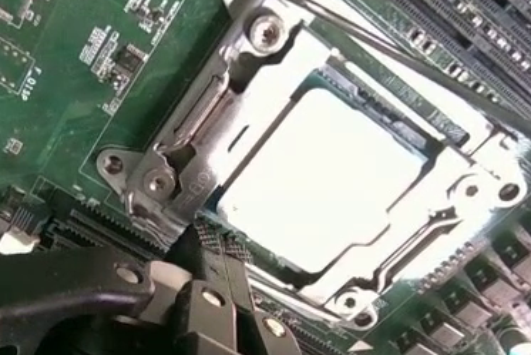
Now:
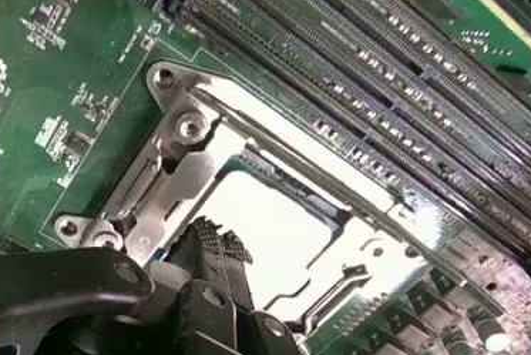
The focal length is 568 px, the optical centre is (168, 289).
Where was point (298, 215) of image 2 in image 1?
[383, 145]
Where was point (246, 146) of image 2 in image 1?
[329, 59]
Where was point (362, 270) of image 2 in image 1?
[450, 213]
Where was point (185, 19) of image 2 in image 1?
out of view
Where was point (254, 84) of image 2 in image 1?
out of view
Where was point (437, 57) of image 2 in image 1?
out of view
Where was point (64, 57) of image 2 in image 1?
out of view
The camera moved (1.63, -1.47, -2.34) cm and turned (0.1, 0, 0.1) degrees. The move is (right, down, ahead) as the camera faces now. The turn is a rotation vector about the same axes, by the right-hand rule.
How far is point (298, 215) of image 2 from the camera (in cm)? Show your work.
Same point in image 1: (383, 145)
Lens distortion: small
Without the rotation = (383, 145) rotated by (-0.1, 0, -0.1) degrees = (383, 146)
Parallax in x = 383 - 298 = 85 px
Pixels from centre = 383 - 168 = 215 px
Depth = (focal length * move right - pixels from centre * move ahead) / parallax = (568 * 1.63 - 215 * (-2.34)) / 85 = (925.84 - (-503.1)) / 85 = 1428.94 / 85 = 16.8 cm
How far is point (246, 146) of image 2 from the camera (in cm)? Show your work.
Same point in image 1: (329, 59)
Lens distortion: small
Without the rotation = (329, 59) rotated by (-0.1, 0, -0.1) degrees = (328, 60)
Parallax in y = 60 - 146 = -86 px
Pixels from centre = 60 - 289 = -229 px
Depth = (focal length * move down - pixels from centre * move ahead) / parallax = (568 * (-1.47) - (-229) * (-2.34)) / (-86) = (-834.96 - 535.86) / (-86) = -1370.82 / (-86) = 15.9 cm
